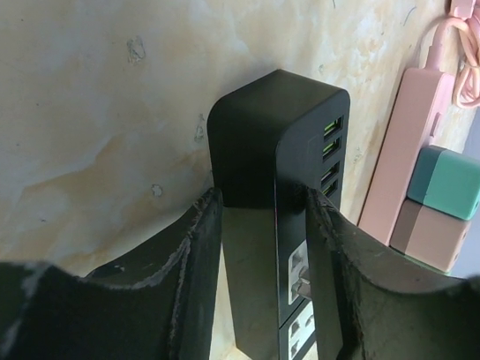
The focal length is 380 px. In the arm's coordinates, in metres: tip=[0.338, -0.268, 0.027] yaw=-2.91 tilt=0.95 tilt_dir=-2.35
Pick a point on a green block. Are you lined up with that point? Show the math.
Green block: pixel (450, 175)
Going straight down, the gripper lands at: (263, 197)
Error right in the picture ≈ 0.164 m
Error up in the picture ≈ -0.047 m (as if seen from straight overhead; perspective puts the point's pixel above the landing spot)
Picture right, in the arm's axes = (cos(yaw), sin(yaw)) = (cos(-2.91), sin(-2.91)) = (-0.973, -0.230)
Picture up, in the arm's axes = (-sin(yaw), cos(yaw)) = (0.230, -0.973)
Move = error right · picture right + error up · picture up = 0.164 · (-0.973, -0.230) + (-0.047) · (0.230, -0.973) = (-0.170, 0.008) m
New position = tip + move = (0.338, -0.268) + (-0.170, 0.008) = (0.168, -0.260) m
Length of the move = √((-0.170)² + 0.008²) = 0.170 m
Lined up (within 0.02 m)? 0.170 ≥ 0.02, so no
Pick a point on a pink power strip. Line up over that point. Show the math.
Pink power strip: pixel (426, 86)
Going straight down, the gripper lands at: (263, 197)
Error right in the picture ≈ 0.177 m
Error up in the picture ≈ 0.009 m
Picture right, in the arm's axes = (cos(yaw), sin(yaw)) = (cos(-2.91), sin(-2.91)) = (-0.973, -0.230)
Picture up, in the arm's axes = (-sin(yaw), cos(yaw)) = (0.230, -0.973)
Move = error right · picture right + error up · picture up = 0.177 · (-0.973, -0.230) + 0.009 · (0.230, -0.973) = (-0.170, -0.049) m
New position = tip + move = (0.338, -0.268) + (-0.170, -0.049) = (0.168, -0.317) m
Length of the move = √((-0.170)² + (-0.049)²) = 0.177 m
Lined up to begin with (within 0.02 m)? 0.177 ≥ 0.02, so no
